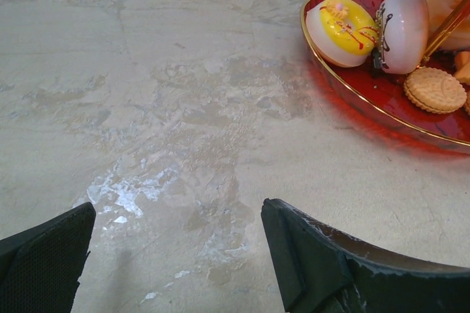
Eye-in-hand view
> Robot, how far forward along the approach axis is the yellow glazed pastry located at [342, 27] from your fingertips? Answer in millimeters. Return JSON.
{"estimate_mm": 160}
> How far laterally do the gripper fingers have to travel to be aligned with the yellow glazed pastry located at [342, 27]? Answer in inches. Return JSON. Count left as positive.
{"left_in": -5.2}
